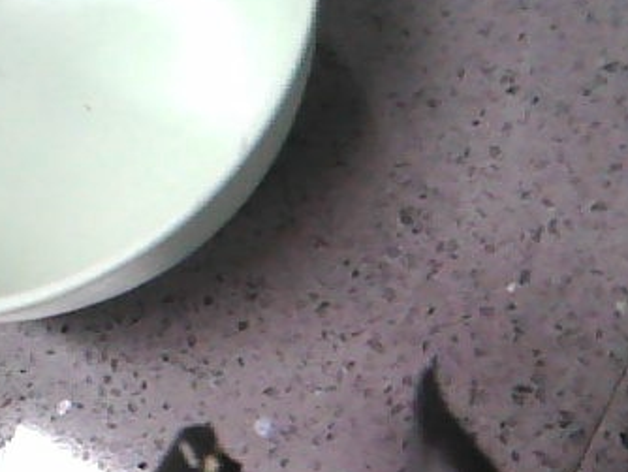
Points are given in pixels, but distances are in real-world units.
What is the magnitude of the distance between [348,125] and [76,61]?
2.82 inches

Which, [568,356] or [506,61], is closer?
[568,356]

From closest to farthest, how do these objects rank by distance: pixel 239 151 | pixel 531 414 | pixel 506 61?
pixel 239 151, pixel 531 414, pixel 506 61

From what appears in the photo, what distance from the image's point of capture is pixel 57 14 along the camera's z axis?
236mm

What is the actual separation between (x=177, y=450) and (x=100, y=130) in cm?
13.8

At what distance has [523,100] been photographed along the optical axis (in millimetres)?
215

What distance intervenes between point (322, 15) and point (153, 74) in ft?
0.146

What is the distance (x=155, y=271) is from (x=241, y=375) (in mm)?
42

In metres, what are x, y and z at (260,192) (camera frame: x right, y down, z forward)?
(-0.013, -0.010, 0.219)

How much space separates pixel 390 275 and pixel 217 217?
0.166ft

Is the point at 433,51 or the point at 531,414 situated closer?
the point at 531,414

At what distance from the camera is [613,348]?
19.5 centimetres

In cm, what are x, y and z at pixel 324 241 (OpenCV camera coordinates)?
(0.2, 0.1, 21.2)

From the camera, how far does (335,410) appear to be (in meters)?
0.200

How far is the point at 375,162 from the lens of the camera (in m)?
0.216

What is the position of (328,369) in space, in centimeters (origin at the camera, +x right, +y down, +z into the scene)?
(0.3, 2.9, 20.3)

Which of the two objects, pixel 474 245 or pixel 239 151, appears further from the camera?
pixel 474 245

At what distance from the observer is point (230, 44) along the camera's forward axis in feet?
0.735

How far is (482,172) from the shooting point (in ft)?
0.694

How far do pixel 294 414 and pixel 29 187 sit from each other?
0.084m

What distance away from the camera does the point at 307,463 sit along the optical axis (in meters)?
0.197

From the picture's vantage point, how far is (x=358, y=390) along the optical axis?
0.658 feet

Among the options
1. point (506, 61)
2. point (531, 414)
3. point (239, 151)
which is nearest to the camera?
point (239, 151)
